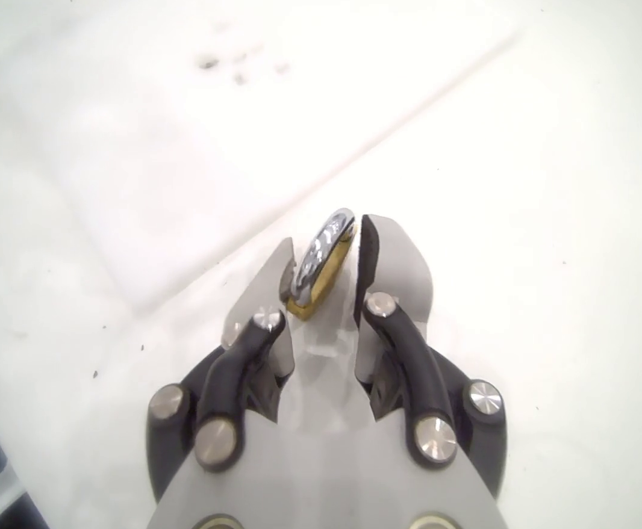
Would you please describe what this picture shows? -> The picture looks down past a grey and black two-fingered gripper towards a shiny metal item between its jaws, with a pale, mostly white surface around it.
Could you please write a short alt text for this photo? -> A robotic gripper with its two jaws on either side of a small silver and gold-coloured metal object above a white surface.
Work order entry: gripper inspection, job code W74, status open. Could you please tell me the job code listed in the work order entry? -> Job code W74
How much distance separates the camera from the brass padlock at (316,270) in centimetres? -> 10.3 cm.
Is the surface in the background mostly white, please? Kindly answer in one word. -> Yes
